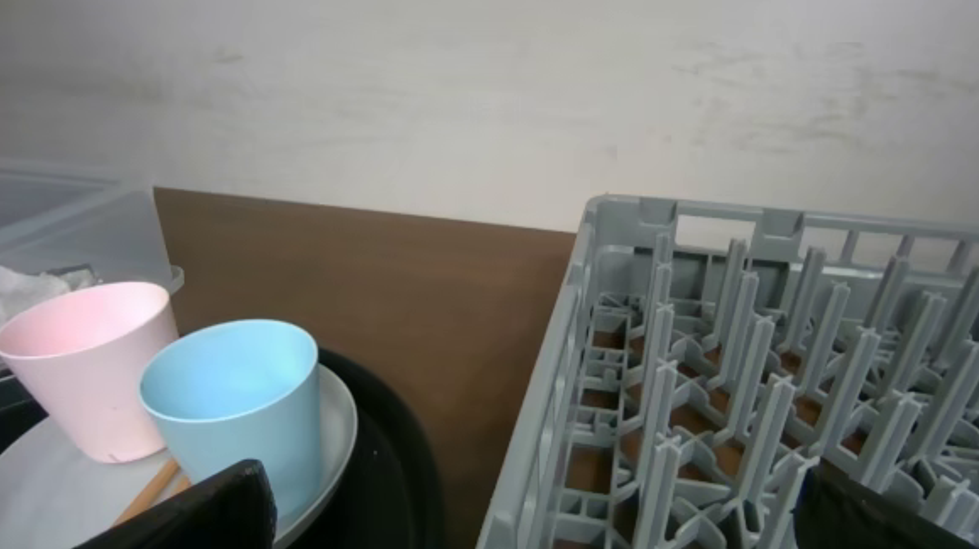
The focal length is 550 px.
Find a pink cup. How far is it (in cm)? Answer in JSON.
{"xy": [80, 385], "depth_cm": 27.2}
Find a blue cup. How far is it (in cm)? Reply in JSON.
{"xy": [229, 382], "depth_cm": 28.9}
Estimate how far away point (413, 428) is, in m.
0.323
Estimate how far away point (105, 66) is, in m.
0.678
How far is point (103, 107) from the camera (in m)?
0.707
